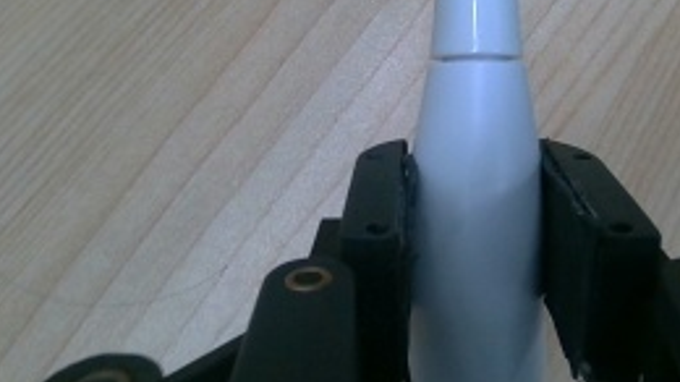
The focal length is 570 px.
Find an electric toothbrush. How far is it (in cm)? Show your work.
Location: (477, 105)
Edges: (414, 156), (537, 156)
Span in pixels = 537 - 414 = 123 px
Actual span ~ 2.1 cm
Distance from the camera = focal length * actual span / span in pixels = 570 * 2.1 / 123 = 9.7 cm
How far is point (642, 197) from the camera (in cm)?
13.7
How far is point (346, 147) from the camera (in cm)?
13.8
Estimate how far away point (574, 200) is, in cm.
8.3
